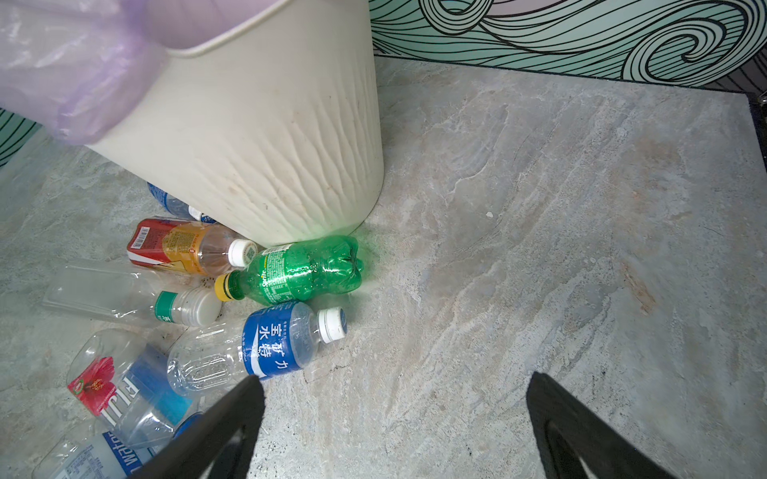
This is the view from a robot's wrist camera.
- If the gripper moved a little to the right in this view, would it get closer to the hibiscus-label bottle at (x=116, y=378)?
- No
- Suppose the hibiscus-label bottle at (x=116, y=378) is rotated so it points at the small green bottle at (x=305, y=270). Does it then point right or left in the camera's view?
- Right
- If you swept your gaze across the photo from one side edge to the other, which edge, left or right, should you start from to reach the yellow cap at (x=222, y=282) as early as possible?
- Left
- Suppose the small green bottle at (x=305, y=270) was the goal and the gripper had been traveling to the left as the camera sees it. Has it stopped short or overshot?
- Stopped short
